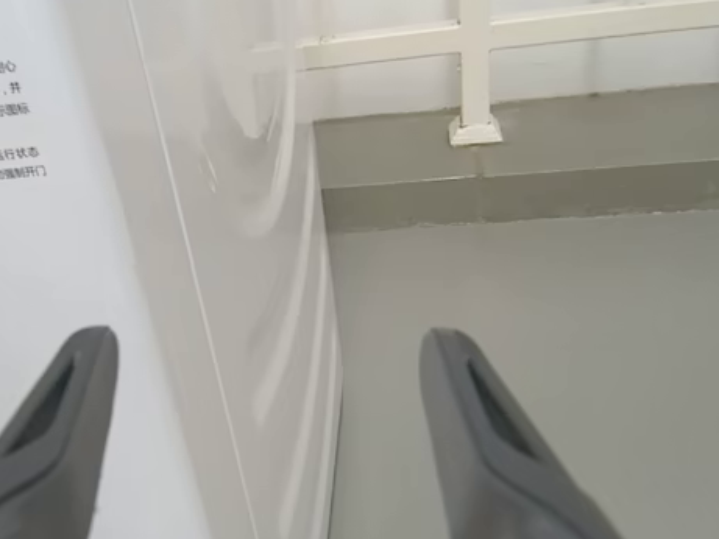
> I'd like to know the distance between the spot at 155,295 and the spot at 632,24.
a. 139.1 cm
b. 203.5 cm
c. 95.1 cm
d. 65.0 cm
c. 95.1 cm
> What depth does the camera see the spot at 155,295 at?
a. 47.6 cm
b. 7.5 cm
c. 13.9 cm
d. 25.7 cm
d. 25.7 cm
> What's the z-distance of the spot at 510,276 from the camera?
a. 54.7 cm
b. 97.8 cm
c. 30.6 cm
b. 97.8 cm
> What's the distance from my viewpoint to the spot at 454,35?
a. 10.4 cm
b. 22.3 cm
c. 102.3 cm
d. 47.8 cm
c. 102.3 cm
> For this image, determine the depth of the spot at 521,290.
a. 55.4 cm
b. 18.7 cm
c. 95.3 cm
d. 32.2 cm
c. 95.3 cm
> What depth would a depth sensor at the camera report for the spot at 506,13?
a. 108.7 cm
b. 15.5 cm
c. 56.9 cm
d. 29.7 cm
a. 108.7 cm
> Would the spot at 632,24 be more than 200 cm from the camera in this shot?
a. No
b. Yes
a. No
> Report the depth value at the spot at 621,257.
a. 99.4 cm
b. 394.3 cm
c. 198.0 cm
a. 99.4 cm
